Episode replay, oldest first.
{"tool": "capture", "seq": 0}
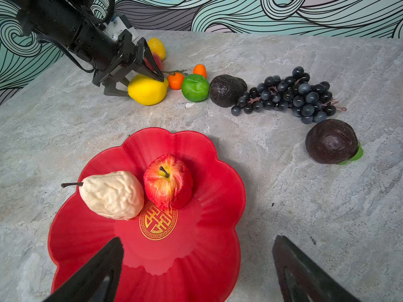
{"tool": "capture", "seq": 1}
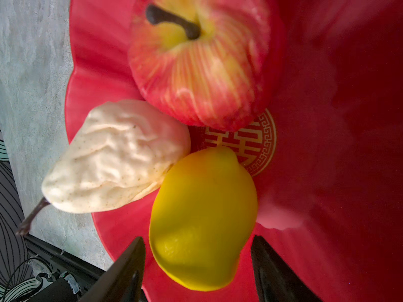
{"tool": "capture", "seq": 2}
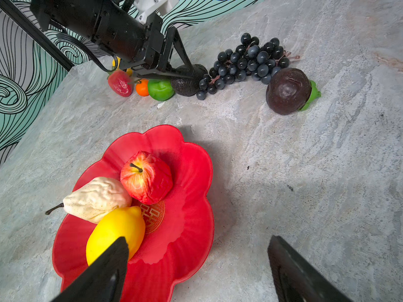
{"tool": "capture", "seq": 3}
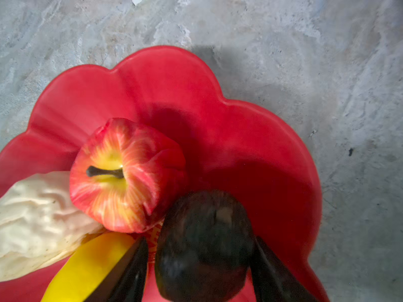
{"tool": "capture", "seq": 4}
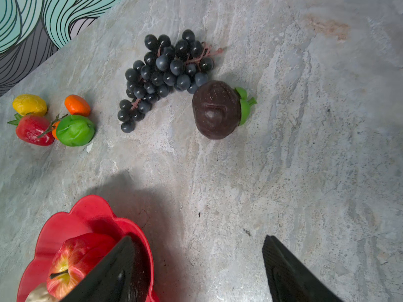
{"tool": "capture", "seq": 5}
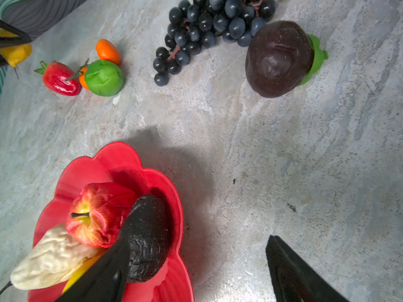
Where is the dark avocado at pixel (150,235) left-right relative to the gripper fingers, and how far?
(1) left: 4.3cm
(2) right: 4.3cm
1
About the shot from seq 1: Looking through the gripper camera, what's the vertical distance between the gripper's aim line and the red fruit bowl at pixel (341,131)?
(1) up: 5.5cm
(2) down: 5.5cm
1
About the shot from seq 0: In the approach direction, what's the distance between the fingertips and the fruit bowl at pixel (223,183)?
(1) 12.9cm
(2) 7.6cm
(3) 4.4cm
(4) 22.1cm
1
